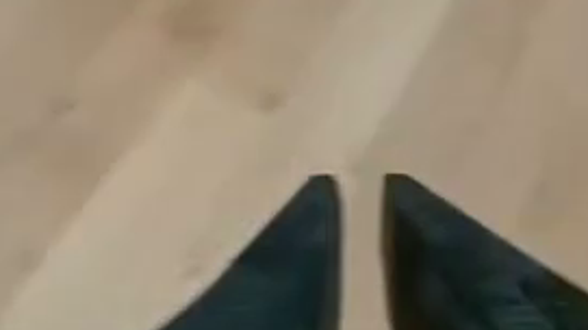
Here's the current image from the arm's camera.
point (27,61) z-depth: 33.7 centimeters
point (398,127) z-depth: 34.0 centimeters
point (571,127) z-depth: 34.8 centimeters
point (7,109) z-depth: 32.5 centimeters
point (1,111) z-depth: 32.5 centimeters
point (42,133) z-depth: 32.1 centimeters
